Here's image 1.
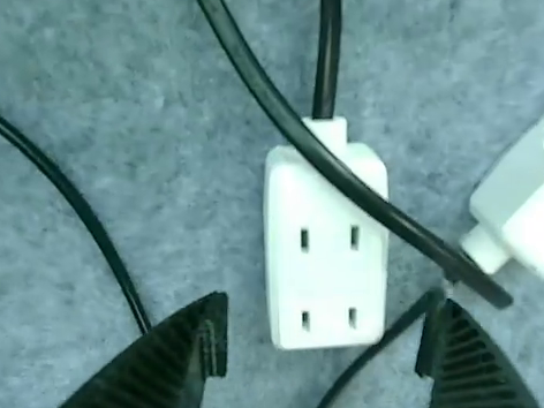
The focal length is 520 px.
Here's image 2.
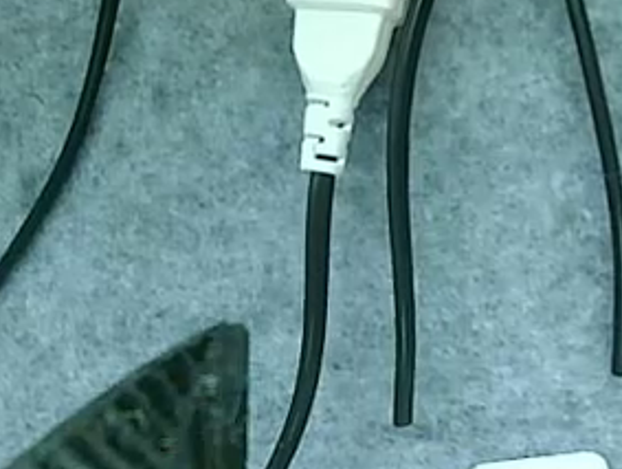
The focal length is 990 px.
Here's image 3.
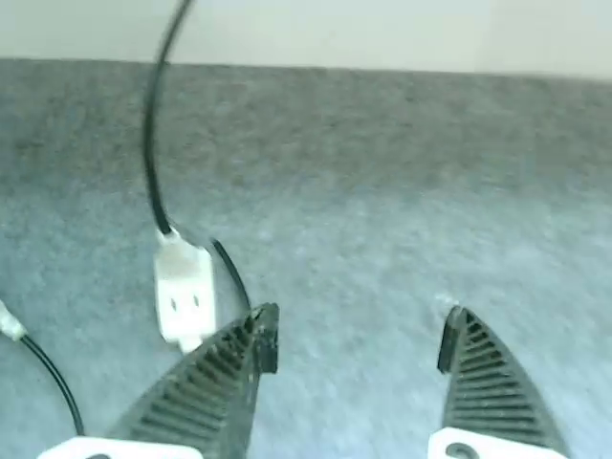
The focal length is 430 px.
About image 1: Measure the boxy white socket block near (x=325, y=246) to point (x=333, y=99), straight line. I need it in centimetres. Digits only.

3.5

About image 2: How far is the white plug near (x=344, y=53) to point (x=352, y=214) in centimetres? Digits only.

4.2

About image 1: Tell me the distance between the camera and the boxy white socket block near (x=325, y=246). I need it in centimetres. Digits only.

12.6

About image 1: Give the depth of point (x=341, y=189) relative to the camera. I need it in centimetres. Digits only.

11.9

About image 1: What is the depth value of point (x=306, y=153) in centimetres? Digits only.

11.8

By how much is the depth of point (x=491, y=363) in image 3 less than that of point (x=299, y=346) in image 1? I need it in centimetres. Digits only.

3.7

